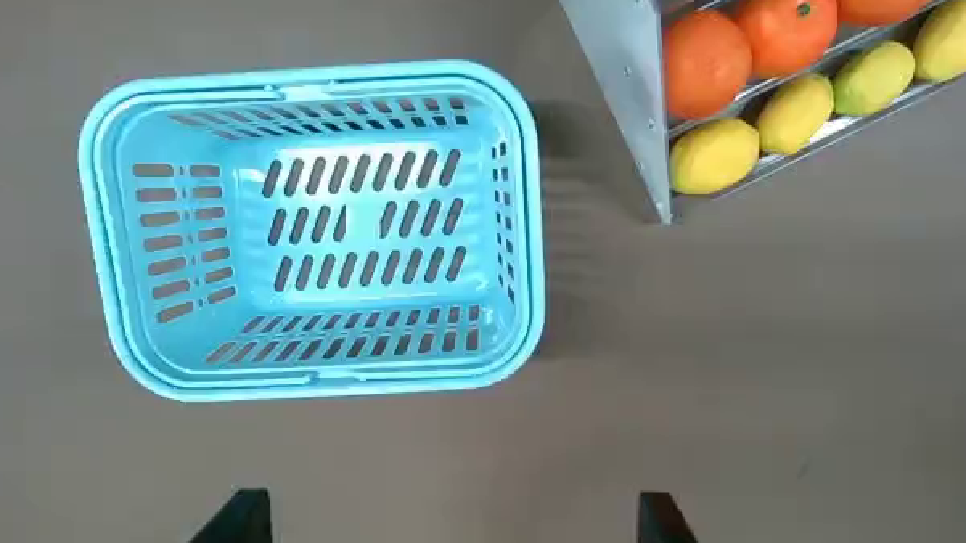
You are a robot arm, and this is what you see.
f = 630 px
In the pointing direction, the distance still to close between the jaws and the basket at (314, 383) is 0.303 meters.
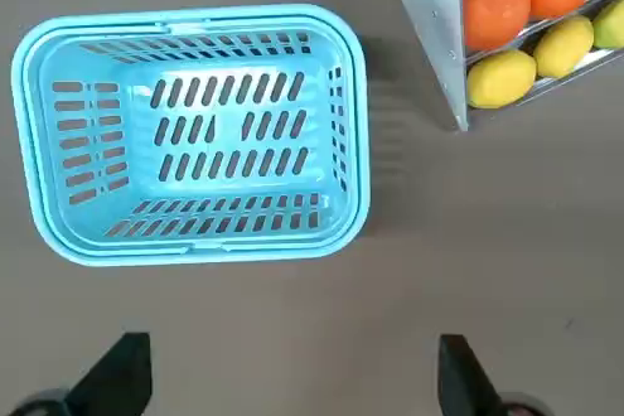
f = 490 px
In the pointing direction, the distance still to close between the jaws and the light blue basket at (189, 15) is 0.298 meters.
